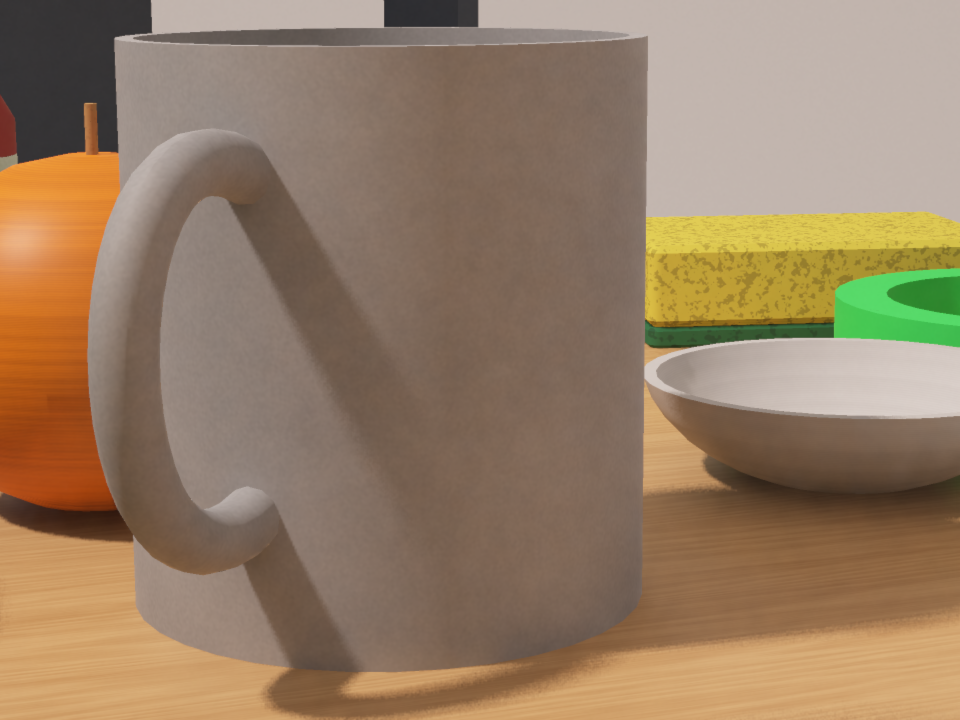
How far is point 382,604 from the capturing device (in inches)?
12.60

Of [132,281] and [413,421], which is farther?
[413,421]

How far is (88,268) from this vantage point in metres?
0.38

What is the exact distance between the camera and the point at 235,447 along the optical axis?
0.32 meters

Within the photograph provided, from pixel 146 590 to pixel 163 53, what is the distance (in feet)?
0.30

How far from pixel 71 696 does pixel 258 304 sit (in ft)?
0.22

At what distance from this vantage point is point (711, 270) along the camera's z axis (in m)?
0.59

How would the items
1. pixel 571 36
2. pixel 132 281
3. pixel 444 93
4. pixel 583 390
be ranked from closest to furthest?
pixel 132 281
pixel 444 93
pixel 583 390
pixel 571 36

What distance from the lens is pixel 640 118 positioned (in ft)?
1.11

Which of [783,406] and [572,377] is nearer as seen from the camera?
[572,377]

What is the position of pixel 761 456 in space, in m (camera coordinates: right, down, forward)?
(0.057, 0.020, 0.416)

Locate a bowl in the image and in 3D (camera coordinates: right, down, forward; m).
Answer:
[818, 389], at (0.079, 0.007, 0.479)

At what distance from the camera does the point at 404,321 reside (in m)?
0.31

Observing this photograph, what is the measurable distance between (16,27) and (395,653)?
3.10 metres

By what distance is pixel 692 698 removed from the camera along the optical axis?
0.31 metres

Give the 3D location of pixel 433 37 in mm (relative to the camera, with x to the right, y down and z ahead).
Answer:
(-9, -61, 388)

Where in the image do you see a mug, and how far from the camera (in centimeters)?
(377, 340), 31.2 centimeters

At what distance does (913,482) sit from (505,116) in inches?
5.94

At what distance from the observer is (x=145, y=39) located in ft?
1.16
